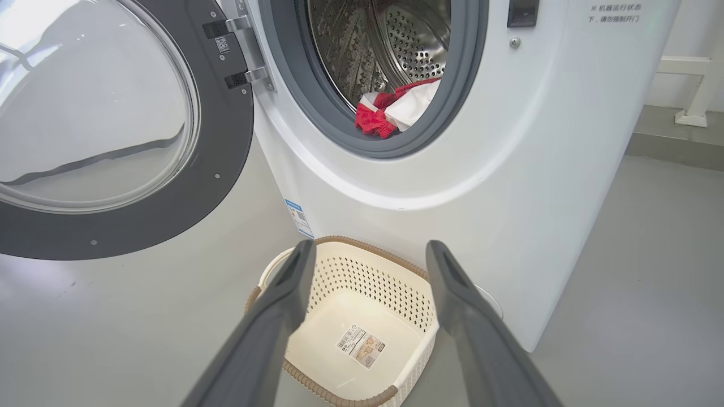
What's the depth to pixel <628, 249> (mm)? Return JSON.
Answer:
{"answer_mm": 535}
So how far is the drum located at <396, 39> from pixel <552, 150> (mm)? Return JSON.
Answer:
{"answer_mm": 430}
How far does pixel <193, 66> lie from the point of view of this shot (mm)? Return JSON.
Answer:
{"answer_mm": 392}
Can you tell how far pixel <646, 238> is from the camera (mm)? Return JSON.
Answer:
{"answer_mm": 543}
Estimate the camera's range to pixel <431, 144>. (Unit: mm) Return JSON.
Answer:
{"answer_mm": 337}
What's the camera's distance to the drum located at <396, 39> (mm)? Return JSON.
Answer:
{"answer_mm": 545}
